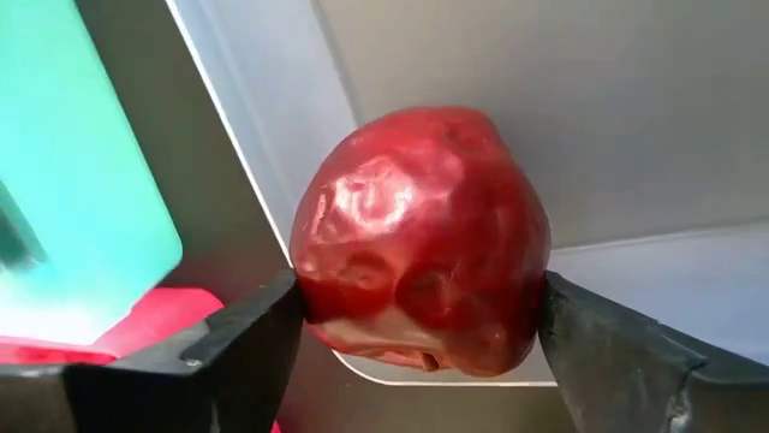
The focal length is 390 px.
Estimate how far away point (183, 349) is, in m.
0.062
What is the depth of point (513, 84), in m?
0.134
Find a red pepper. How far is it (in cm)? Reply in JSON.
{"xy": [421, 235], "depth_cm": 8.3}
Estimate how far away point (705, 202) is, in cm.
12.3
